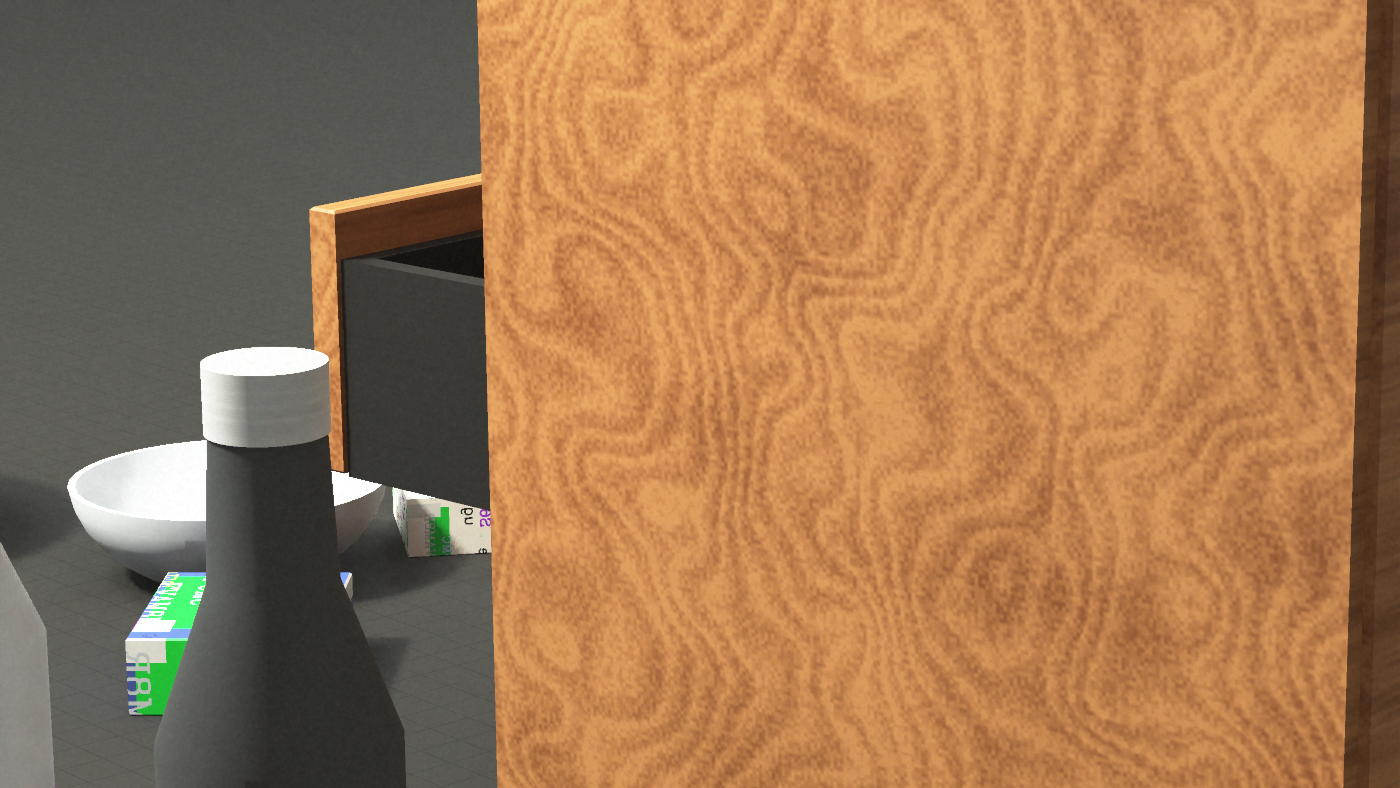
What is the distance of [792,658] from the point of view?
1.076 m

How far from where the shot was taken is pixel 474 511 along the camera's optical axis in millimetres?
1547

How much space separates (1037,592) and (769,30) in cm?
17.2

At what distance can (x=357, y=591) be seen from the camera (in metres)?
1.503

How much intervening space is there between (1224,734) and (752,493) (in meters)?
0.167

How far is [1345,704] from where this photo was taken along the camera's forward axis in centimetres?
95.0

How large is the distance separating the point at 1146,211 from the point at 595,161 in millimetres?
195

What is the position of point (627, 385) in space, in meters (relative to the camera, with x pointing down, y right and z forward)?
(-0.002, -0.021, 1.101)

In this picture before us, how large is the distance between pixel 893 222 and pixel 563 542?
17.1 cm

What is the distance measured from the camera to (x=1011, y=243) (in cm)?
99.5

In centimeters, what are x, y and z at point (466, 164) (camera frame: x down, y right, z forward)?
(-14.8, -15.1, 243.2)

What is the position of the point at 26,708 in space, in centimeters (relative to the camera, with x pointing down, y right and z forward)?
(6.8, -14.5, 81.2)

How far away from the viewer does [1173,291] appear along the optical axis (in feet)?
3.156

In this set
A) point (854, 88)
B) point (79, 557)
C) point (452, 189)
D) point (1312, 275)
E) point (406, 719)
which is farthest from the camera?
point (79, 557)

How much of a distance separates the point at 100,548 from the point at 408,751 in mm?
300

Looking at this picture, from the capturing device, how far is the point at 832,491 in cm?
105.4

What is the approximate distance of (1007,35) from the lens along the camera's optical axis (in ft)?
3.224

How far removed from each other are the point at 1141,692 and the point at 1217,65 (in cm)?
17.0

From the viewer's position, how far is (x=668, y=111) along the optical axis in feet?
3.508

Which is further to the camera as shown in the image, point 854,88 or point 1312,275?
point 854,88

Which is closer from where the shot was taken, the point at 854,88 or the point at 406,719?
the point at 854,88

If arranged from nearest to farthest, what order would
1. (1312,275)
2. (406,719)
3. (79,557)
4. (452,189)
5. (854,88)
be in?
(1312,275) < (854,88) < (452,189) < (406,719) < (79,557)

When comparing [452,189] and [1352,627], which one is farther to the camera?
[452,189]
